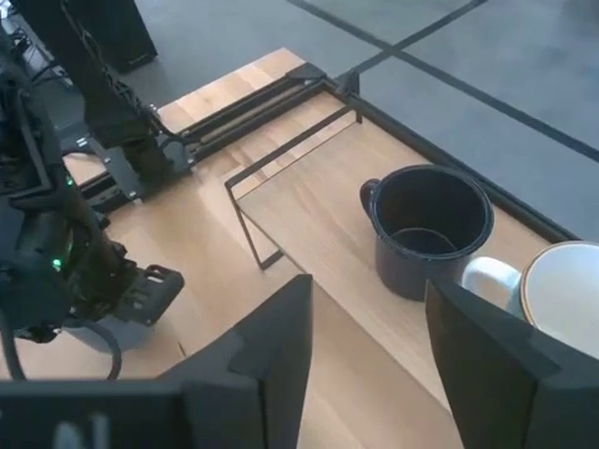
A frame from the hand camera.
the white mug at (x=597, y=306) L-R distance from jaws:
Right: 15 centimeters
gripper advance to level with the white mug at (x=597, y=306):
12 centimeters
